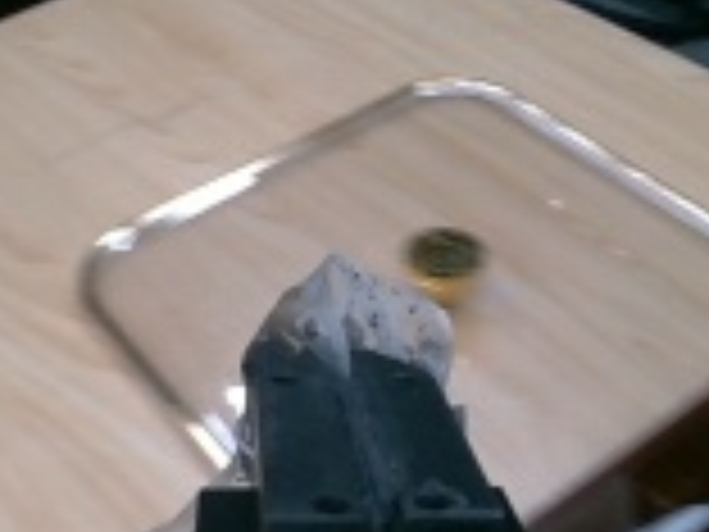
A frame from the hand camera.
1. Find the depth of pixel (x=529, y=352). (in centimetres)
40.8 centimetres.
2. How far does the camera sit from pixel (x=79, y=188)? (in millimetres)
493 millimetres.
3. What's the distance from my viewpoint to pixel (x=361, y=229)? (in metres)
0.466 metres.
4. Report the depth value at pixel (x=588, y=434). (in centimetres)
37.8 centimetres.
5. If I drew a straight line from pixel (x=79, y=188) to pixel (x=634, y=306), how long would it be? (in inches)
10.6 inches.
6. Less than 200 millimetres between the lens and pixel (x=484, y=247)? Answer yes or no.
No.
